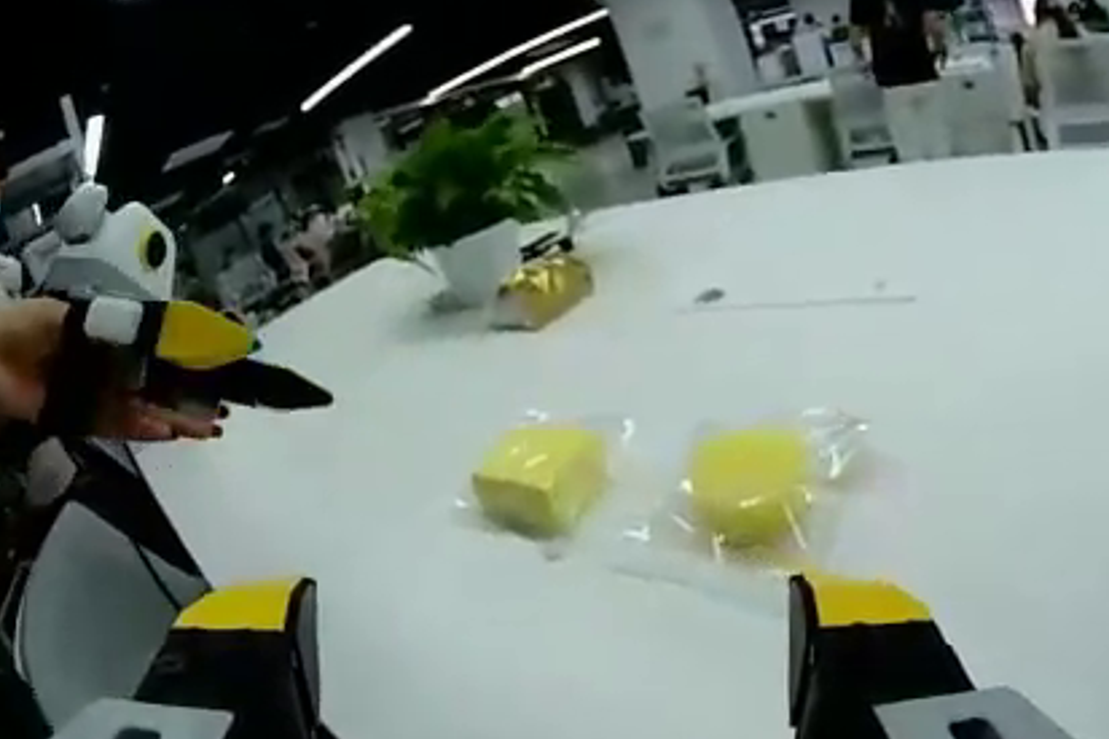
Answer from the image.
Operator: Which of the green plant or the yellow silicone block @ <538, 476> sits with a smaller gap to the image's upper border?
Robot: the green plant
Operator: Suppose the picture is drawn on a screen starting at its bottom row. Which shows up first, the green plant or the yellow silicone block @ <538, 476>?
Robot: the yellow silicone block
